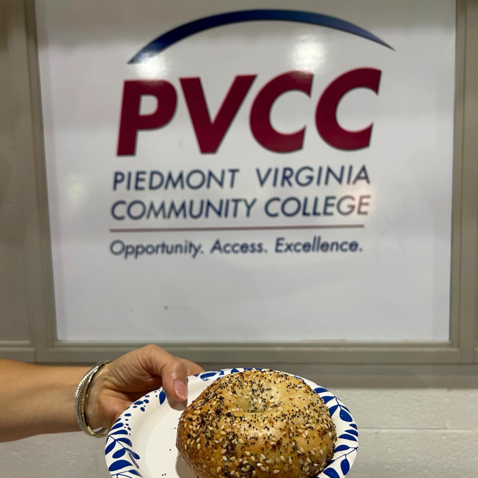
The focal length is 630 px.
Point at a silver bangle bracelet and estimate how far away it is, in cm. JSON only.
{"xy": [84, 402], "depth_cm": 51.4}
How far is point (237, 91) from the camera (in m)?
0.601
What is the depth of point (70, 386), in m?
0.542
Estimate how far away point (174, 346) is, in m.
0.629
